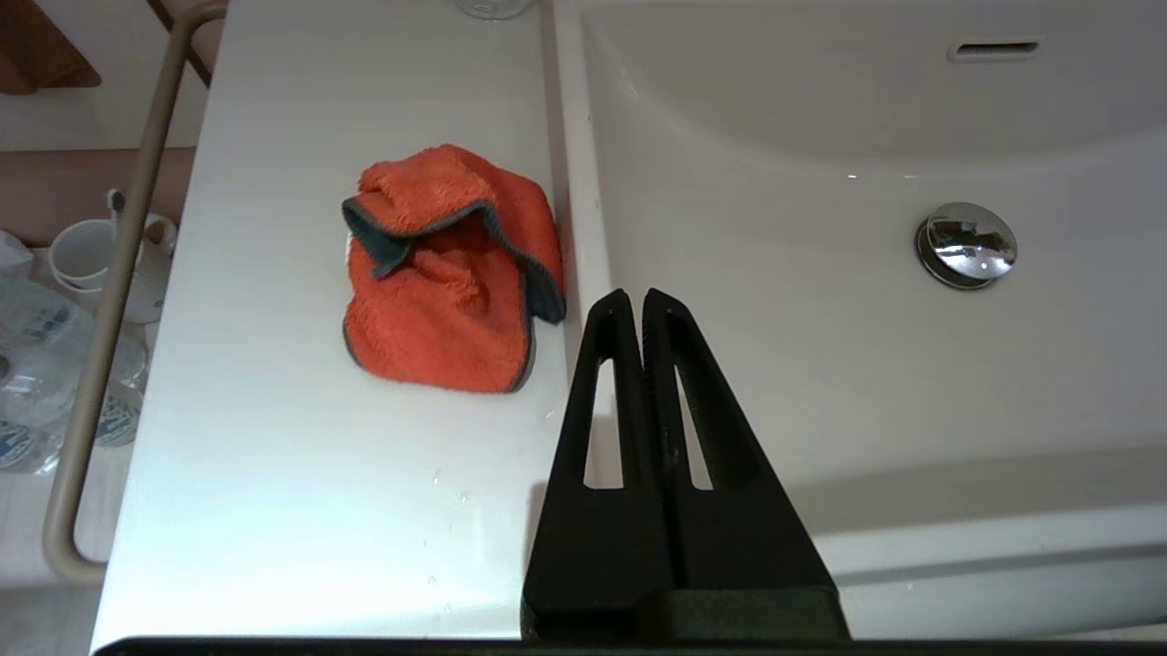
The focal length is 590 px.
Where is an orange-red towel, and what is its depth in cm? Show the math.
Location: (456, 270)
Edge pixels: (451, 146), (455, 388)
Size in pixels = √((455 − 451)² + (388 − 146)²) = 242 px
Actual size ≈ 11.7 cm
Distance from the camera = focal length × actual size / size in pixels = 590 × 11.7 / 242 = 28.5 cm
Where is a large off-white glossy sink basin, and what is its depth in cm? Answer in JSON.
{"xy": [779, 126], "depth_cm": 42.0}
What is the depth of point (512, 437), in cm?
29.1
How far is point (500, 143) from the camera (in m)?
0.368
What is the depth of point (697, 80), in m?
0.400
